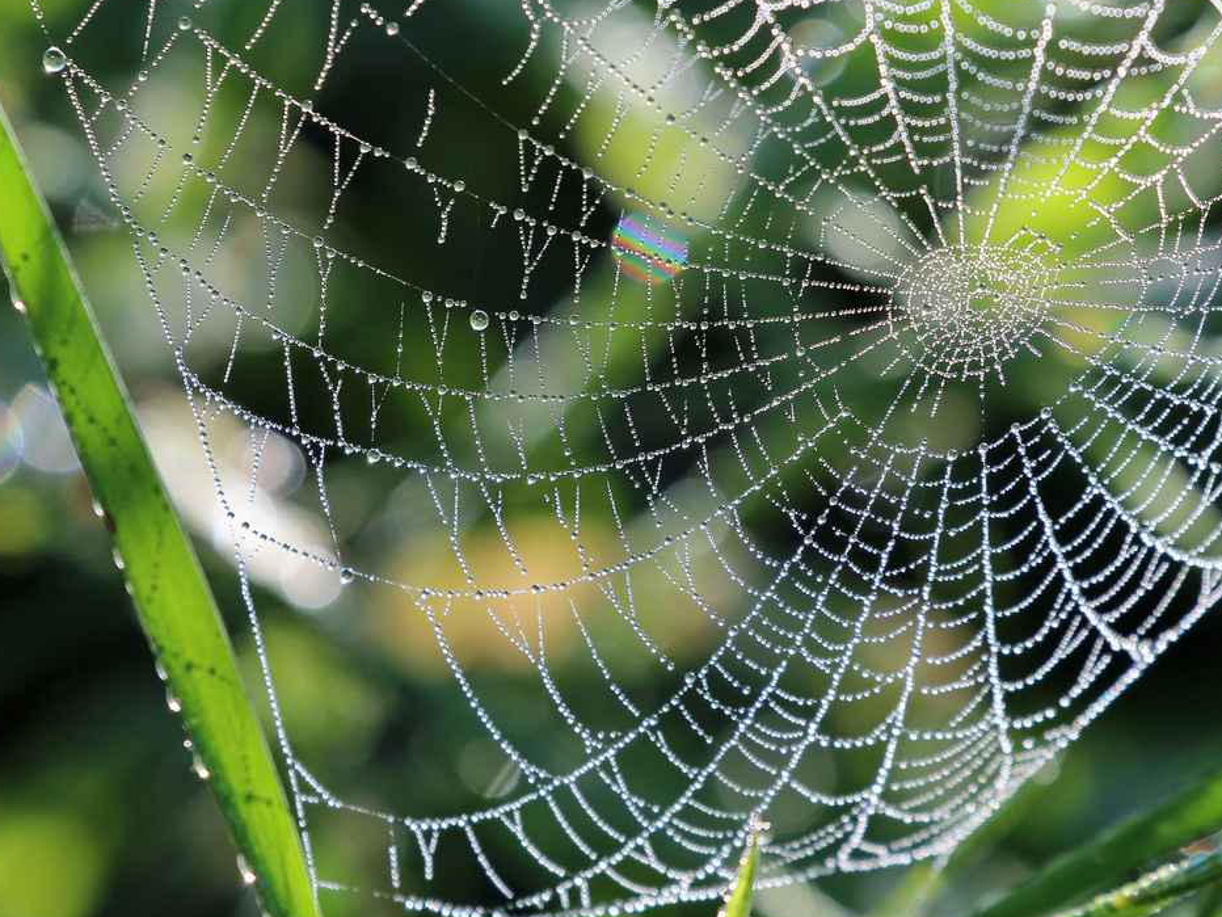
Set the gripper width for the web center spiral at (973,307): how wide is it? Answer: ~17 mm.
